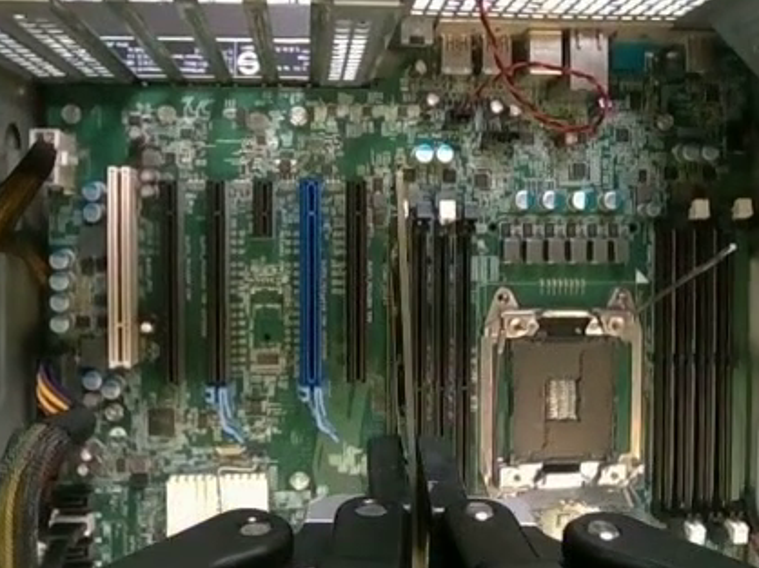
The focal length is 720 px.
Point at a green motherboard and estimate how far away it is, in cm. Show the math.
Location: (275, 189)
Edges: (52, 326), (652, 269)
Apparent span = √((652 − 52)² + (326 − 269)²) = 603 px
Real span ≈ 27.5 cm
Distance from the camera = focal length × real span / apparent span = 720 × 27.5 / 603 = 32.8 cm
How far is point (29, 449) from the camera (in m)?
0.24
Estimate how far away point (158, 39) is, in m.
0.25
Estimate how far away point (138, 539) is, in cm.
32.2
